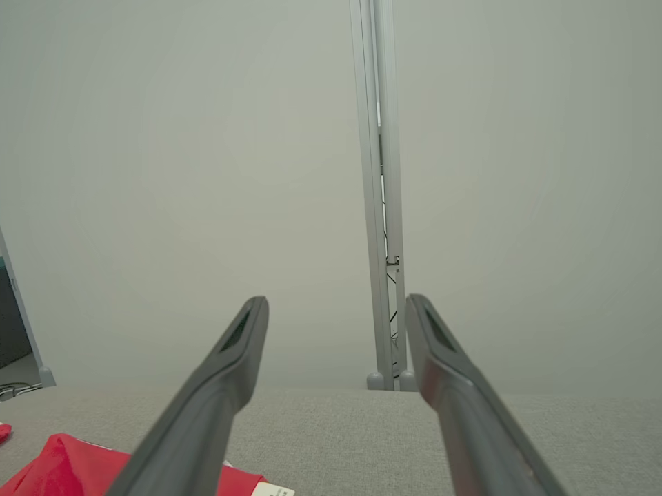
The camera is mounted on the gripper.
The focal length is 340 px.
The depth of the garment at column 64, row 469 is 303 mm.
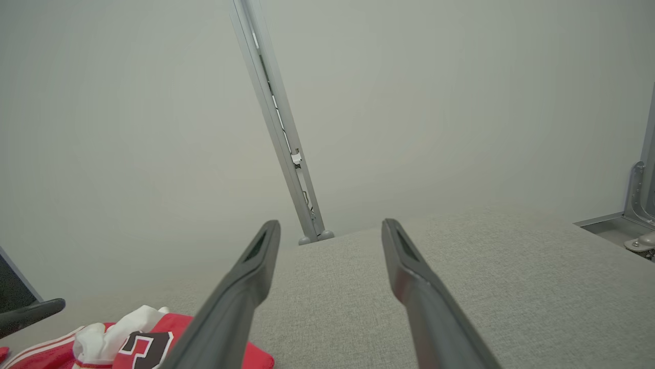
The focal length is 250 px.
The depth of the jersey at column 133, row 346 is 209 mm.
